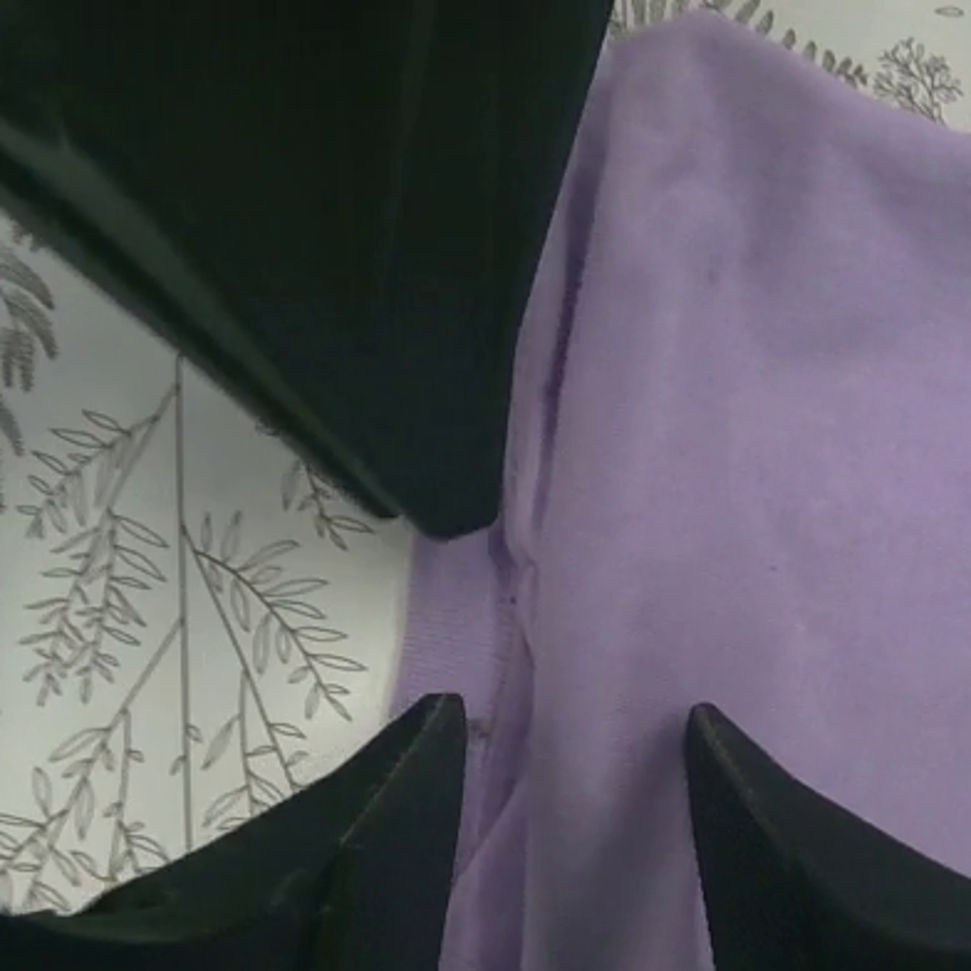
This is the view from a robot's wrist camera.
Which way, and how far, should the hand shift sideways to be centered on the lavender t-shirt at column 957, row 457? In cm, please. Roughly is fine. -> right 7 cm
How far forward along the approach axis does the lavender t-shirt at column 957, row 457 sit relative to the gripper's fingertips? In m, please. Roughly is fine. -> about 0.04 m
